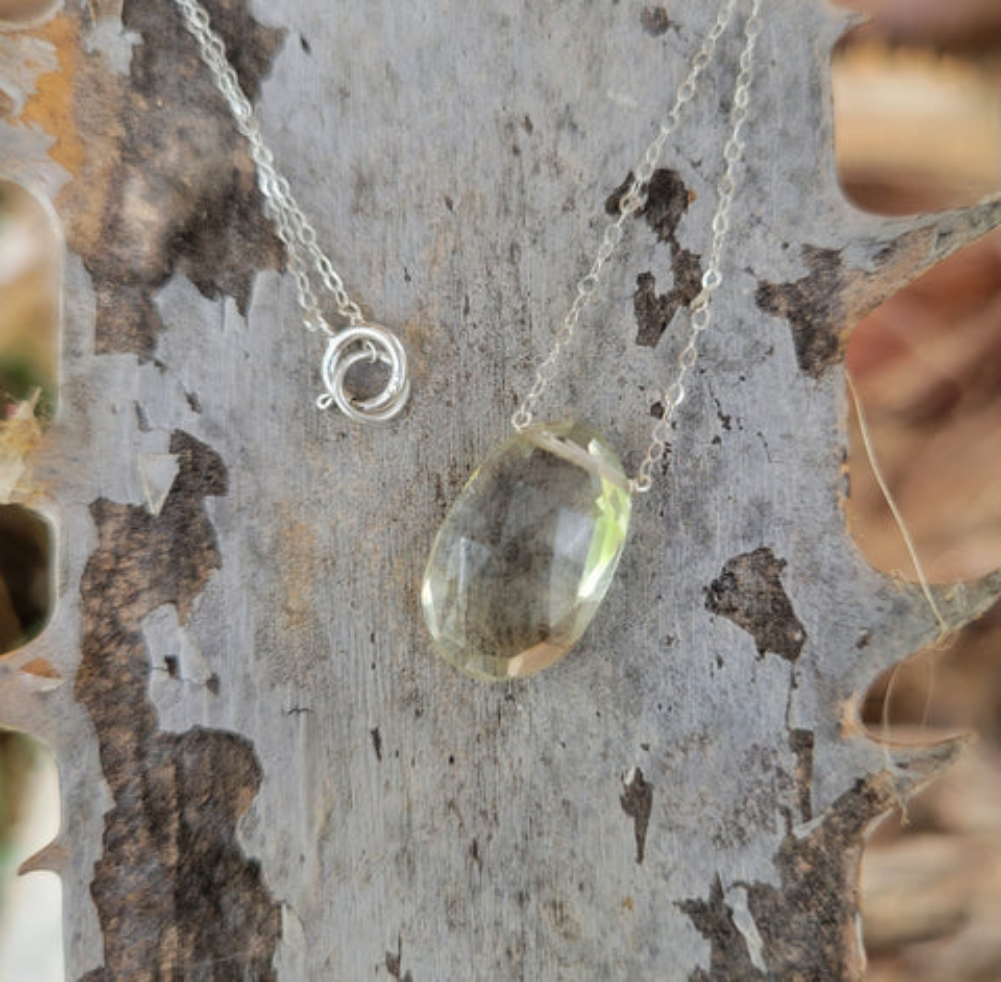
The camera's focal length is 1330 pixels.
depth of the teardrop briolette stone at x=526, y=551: 0.079m
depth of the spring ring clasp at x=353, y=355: 0.080m
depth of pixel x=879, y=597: 0.074m
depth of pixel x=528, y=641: 0.078m
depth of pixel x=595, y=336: 0.081m
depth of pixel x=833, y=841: 0.073m
